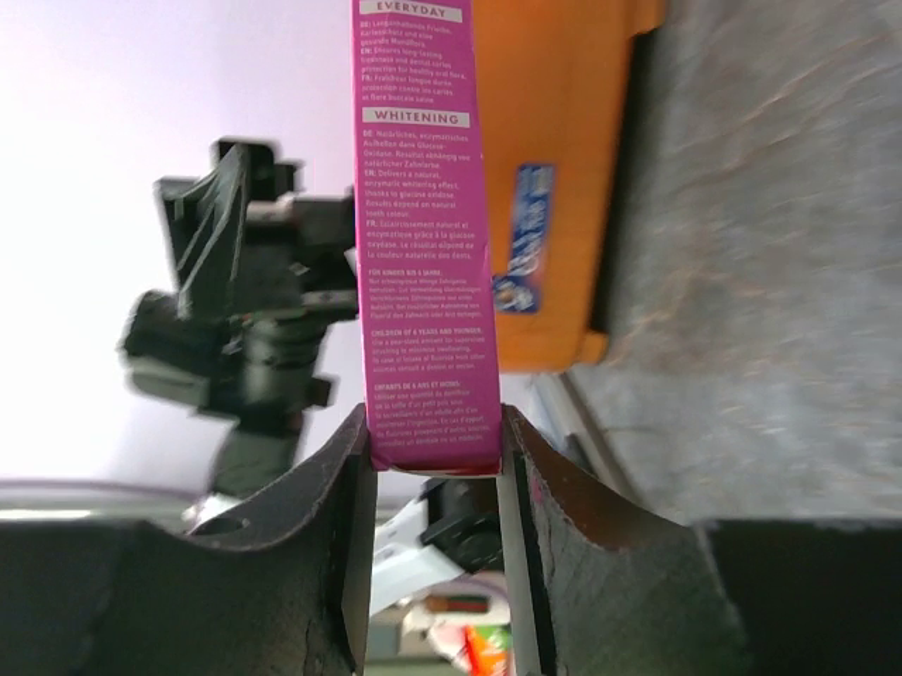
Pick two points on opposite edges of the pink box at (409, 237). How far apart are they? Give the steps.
Actual size: about 3.1 cm
Edges: (358, 241), (487, 232)
Apparent size = sqrt((487 - 358)^2 + (241 - 232)^2) = 129 px
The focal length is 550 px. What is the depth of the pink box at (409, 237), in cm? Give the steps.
Depth = focal length * actual size / apparent size = 550 * 3.1 / 129 = 13.2 cm
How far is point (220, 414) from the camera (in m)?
0.379
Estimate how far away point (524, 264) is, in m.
0.441
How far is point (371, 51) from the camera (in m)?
0.135
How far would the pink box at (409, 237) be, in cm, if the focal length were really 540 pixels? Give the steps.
Depth = focal length * actual size / apparent size = 540 * 3.1 / 129 = 13.0 cm
